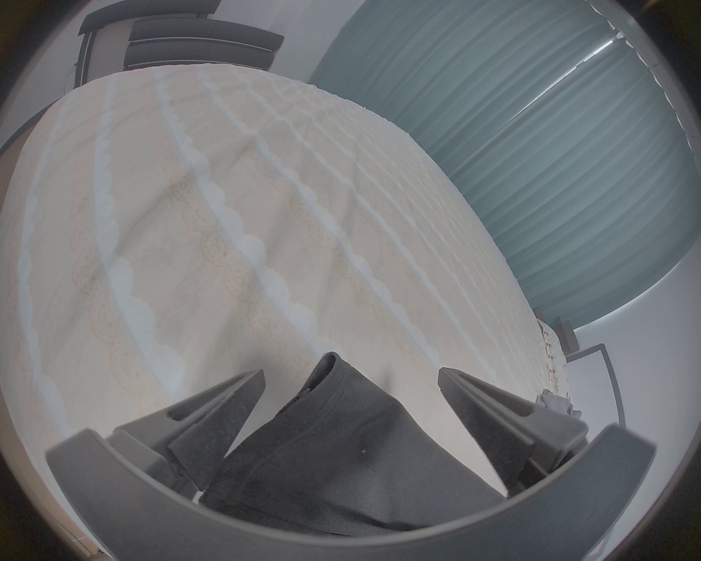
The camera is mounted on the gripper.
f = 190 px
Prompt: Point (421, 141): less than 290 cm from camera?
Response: Yep

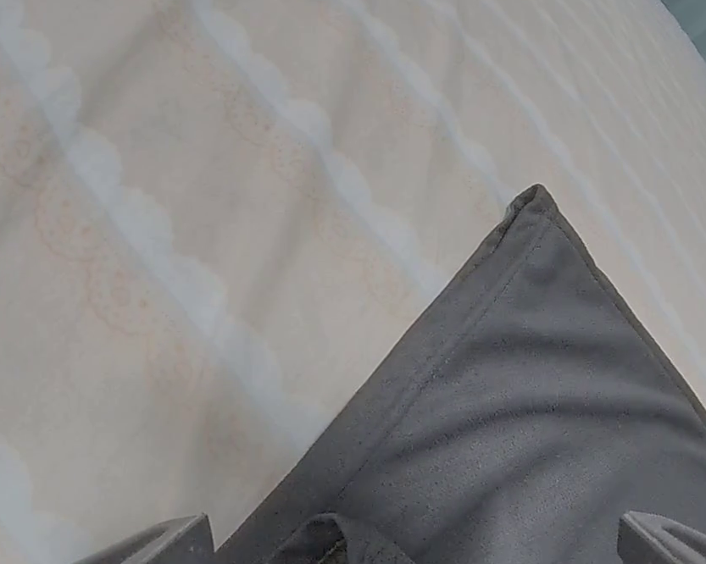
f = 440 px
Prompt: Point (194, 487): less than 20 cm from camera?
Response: Yep

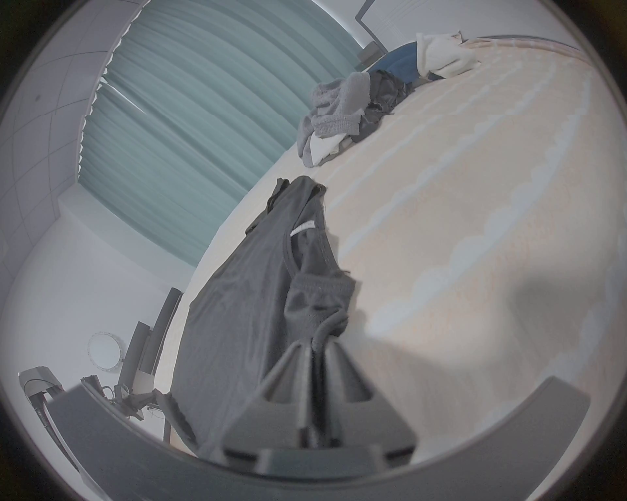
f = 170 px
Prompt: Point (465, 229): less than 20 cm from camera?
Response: Yep

